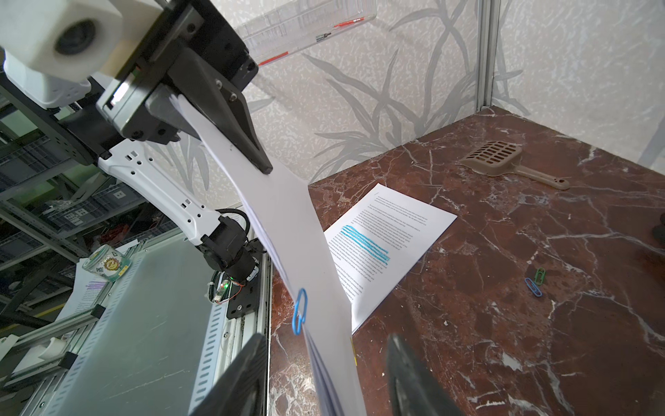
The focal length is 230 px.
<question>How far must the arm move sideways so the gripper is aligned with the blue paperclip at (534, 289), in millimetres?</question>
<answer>Right by 296 millimetres.</answer>
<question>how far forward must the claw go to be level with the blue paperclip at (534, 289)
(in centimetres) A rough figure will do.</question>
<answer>19 centimetres.</answer>
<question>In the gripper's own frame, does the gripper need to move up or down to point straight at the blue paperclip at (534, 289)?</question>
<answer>Down.</answer>
